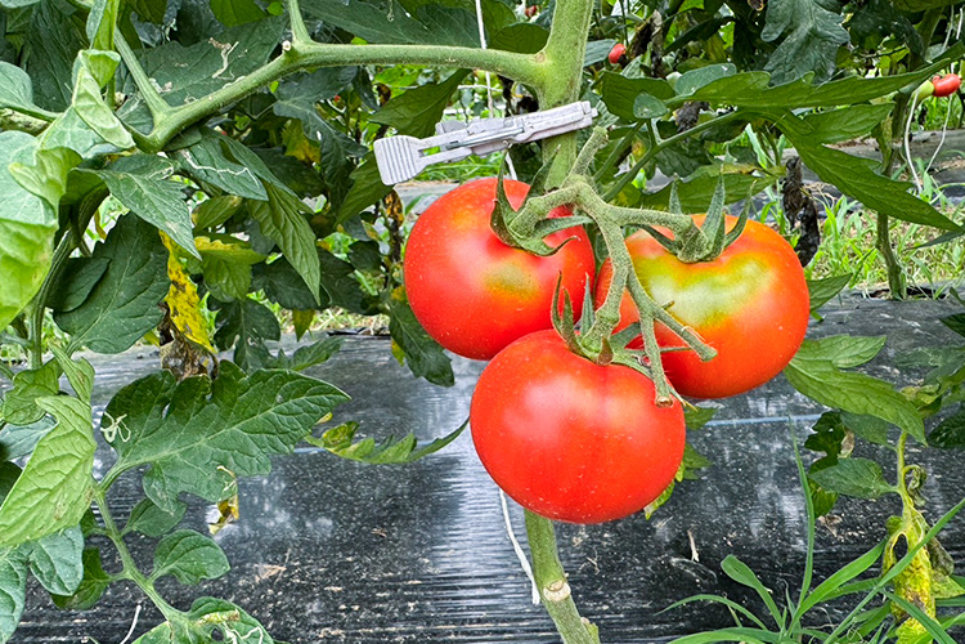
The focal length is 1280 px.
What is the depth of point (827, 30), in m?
0.50
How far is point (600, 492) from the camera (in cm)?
41.3
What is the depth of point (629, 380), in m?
0.41
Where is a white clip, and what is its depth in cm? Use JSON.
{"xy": [475, 139], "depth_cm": 44.5}
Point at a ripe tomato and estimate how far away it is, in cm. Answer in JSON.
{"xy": [573, 433], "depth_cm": 40.6}
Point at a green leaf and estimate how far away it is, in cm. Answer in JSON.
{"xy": [212, 428], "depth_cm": 46.7}
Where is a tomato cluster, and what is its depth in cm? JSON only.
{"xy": [574, 396], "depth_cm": 40.7}
